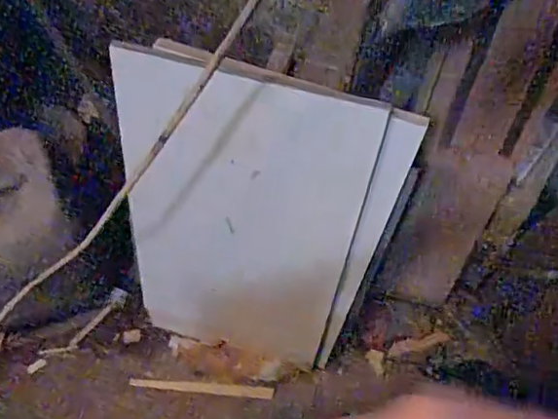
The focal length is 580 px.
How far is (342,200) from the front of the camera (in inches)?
34.80

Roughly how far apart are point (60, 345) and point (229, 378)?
35.0 cm

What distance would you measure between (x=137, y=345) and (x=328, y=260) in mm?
475

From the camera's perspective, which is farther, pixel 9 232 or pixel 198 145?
pixel 9 232

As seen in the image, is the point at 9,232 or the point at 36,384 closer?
the point at 9,232

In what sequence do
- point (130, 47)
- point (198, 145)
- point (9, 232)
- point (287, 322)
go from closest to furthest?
point (130, 47) < point (198, 145) < point (9, 232) < point (287, 322)

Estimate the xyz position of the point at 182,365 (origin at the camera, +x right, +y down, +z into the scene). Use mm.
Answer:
(-197, 320, 1194)

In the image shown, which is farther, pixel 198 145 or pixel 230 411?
pixel 230 411

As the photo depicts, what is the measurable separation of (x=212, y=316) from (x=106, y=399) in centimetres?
28.7

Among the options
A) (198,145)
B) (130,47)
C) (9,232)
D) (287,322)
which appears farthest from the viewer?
(287,322)

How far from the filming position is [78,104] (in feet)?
3.061

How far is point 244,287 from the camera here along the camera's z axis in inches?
41.14

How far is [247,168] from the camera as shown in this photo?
2.780 ft

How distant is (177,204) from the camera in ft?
2.980

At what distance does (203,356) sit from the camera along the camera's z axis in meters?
1.197

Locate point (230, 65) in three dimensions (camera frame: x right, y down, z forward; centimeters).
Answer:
(-6.0, -17.7, 71.9)

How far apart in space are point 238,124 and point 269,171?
0.309ft

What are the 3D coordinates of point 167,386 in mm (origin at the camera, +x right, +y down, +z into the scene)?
(-228, 359, 1186)

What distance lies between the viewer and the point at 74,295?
1204 millimetres

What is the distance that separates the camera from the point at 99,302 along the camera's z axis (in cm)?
121.8

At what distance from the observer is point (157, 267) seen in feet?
3.342

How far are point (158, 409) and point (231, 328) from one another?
0.757 feet

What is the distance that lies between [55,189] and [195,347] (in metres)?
0.430
